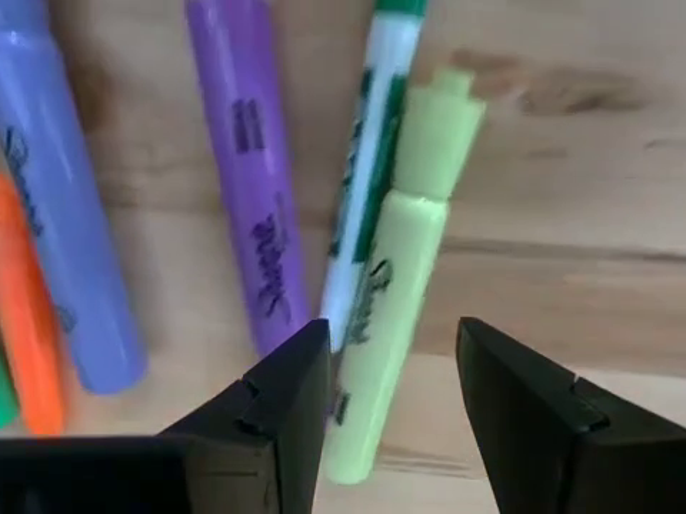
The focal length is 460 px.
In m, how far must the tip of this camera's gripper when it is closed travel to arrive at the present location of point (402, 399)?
0.054

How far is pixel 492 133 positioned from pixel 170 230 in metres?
0.092

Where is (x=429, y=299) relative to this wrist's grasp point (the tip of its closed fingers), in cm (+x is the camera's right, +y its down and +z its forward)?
(1.2, -0.6, 3.1)

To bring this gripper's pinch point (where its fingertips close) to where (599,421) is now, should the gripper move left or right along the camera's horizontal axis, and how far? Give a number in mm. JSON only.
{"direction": "right", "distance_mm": 20}

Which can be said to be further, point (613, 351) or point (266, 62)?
point (613, 351)

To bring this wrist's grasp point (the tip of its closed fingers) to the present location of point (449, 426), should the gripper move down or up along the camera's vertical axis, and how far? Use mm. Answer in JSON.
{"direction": "down", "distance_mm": 40}

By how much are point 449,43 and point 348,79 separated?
2.6 centimetres

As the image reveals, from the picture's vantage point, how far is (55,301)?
0.125 m

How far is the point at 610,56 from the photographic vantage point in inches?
4.42

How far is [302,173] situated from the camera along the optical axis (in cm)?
12.5

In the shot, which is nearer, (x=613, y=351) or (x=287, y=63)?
(x=287, y=63)

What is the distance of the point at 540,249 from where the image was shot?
0.133 meters

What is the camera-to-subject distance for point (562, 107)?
0.385ft

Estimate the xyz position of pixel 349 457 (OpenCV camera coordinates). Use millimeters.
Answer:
(2, 62, 143)

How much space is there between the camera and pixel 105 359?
5.15 inches

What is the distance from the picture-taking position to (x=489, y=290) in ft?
0.453

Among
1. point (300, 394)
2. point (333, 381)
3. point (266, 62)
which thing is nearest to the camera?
point (300, 394)

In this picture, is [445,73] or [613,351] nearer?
[445,73]

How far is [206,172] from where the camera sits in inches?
4.95

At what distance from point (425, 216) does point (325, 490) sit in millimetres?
115

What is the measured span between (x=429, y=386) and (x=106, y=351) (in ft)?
0.321

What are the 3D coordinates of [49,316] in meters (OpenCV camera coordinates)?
(-0.085, 0.017, 0.136)

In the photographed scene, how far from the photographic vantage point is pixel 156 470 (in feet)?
0.121

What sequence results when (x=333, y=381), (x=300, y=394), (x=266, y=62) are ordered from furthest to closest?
1. (x=333, y=381)
2. (x=266, y=62)
3. (x=300, y=394)

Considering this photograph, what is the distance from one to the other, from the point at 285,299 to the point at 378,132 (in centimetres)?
5.0

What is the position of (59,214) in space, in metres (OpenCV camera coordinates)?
(-0.069, -0.010, 0.115)

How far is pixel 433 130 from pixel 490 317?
0.209ft
